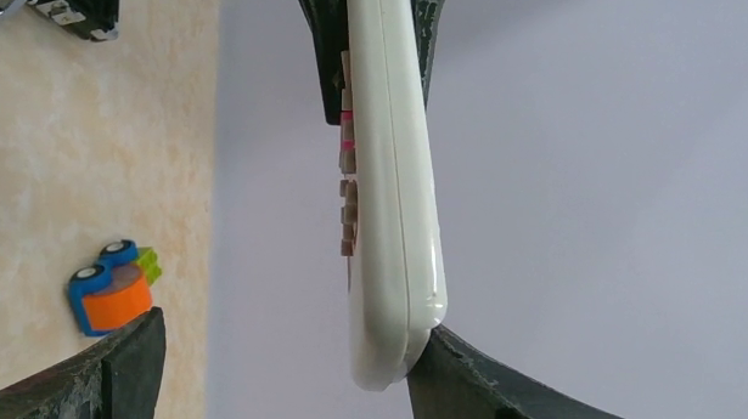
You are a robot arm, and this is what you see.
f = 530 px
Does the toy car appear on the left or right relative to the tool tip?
left
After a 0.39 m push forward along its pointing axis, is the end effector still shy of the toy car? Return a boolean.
False
